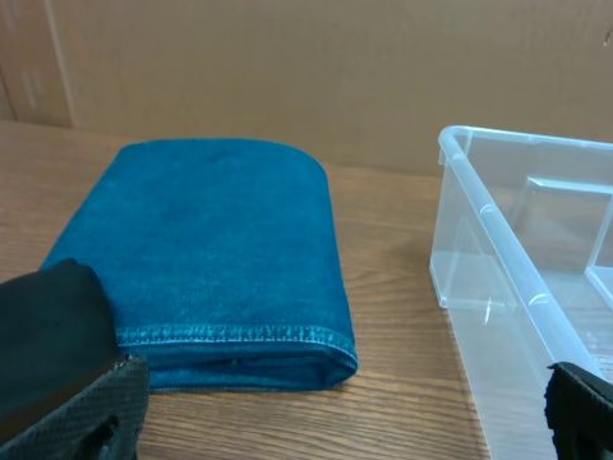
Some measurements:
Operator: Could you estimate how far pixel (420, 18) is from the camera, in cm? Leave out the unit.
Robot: 50.3
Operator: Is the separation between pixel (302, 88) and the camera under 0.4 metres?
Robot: No
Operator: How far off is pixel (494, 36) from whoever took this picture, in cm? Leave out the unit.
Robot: 50.0
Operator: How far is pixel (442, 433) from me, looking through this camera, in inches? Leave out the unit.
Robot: 10.1
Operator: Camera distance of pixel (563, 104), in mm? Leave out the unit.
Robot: 527
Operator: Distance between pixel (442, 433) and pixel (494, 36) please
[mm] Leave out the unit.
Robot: 472
